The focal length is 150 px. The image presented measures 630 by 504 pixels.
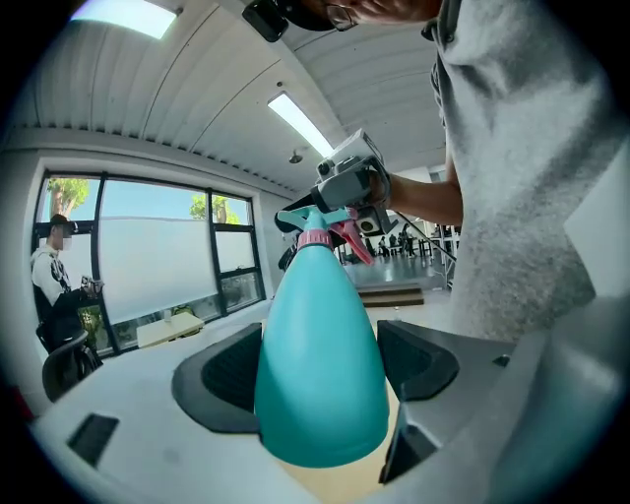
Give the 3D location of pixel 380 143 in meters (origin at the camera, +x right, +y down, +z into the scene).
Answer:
(1.076, -1.881, 2.135)

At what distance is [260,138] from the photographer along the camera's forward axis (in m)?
1.702

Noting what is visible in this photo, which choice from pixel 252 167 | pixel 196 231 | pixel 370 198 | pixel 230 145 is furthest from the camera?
pixel 252 167

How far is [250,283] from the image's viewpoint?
109.90 inches

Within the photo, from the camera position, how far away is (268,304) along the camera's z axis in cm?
265.8

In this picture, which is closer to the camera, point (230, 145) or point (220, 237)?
point (230, 145)

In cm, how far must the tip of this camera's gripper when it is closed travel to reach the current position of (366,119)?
247.7

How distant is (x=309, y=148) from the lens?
83.73 inches

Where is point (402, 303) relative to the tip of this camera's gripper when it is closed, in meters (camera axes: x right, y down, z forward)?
(1.512, 0.899, 2.304)

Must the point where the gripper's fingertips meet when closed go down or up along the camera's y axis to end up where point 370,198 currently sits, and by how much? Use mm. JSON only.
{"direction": "up", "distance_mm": 124}

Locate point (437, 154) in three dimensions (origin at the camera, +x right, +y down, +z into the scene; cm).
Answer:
(257.3, -210.8, 234.9)

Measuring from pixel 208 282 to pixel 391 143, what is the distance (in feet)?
12.733

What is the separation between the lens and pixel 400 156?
98.84 inches

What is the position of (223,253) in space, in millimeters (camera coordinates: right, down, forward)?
(-1650, 37, 2346)

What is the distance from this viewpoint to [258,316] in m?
2.281

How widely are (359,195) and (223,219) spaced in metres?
2.925

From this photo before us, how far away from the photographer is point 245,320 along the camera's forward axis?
6.948ft

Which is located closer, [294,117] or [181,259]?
[294,117]

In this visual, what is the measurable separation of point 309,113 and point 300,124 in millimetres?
397

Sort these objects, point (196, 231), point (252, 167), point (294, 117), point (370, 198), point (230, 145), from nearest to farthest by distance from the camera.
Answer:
point (370, 198) < point (294, 117) < point (230, 145) < point (196, 231) < point (252, 167)

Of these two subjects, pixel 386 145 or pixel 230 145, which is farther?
pixel 386 145

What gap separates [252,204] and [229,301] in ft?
6.565

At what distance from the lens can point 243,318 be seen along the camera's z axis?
2.142 meters

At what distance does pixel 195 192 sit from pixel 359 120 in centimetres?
275.6

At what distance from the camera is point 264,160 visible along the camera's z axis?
2.237 meters

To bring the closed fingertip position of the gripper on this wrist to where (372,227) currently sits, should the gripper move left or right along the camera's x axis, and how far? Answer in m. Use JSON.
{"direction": "right", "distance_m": 0.070}

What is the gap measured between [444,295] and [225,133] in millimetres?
4294
